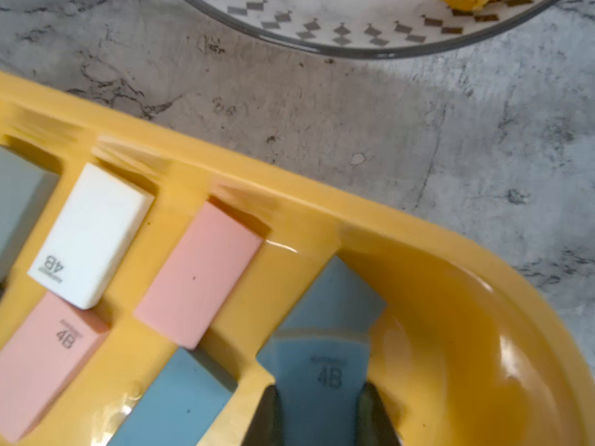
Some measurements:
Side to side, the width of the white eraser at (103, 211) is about 27 millimetres.
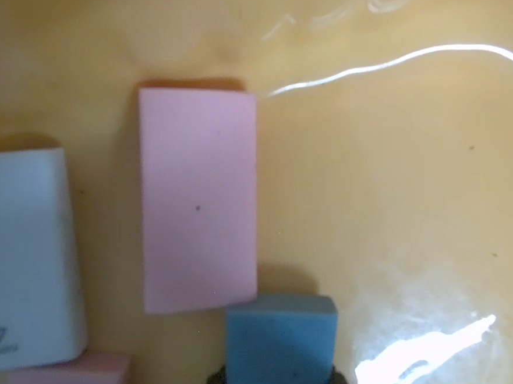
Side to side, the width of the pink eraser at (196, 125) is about 23 millimetres.
